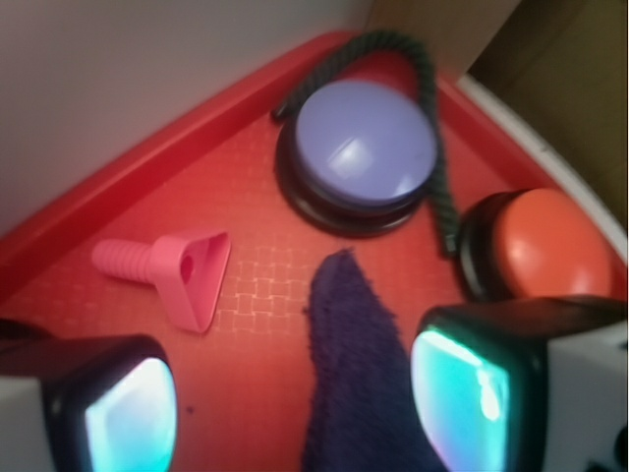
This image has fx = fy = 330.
1. What is the true 3D distance from the spot at pixel (x=16, y=22) to the spot at pixel (x=543, y=29)?
approx. 11.3 inches
2. Work out how far the spot at pixel (x=14, y=295) is from the camera's viewpoint.
approx. 5.8 inches
3. Who's closer to the camera, the spot at pixel (x=464, y=292) or the spot at pixel (x=395, y=449)?
the spot at pixel (x=395, y=449)
4. Measured from the camera, is the spot at pixel (x=543, y=29) farther than the spot at pixel (x=16, y=22)? Answer yes or no.
yes
5. What's the camera's distance to the spot at pixel (x=88, y=237)?
approx. 6.3 inches
6. i need the depth for the spot at pixel (x=152, y=154)
approx. 6.3 inches
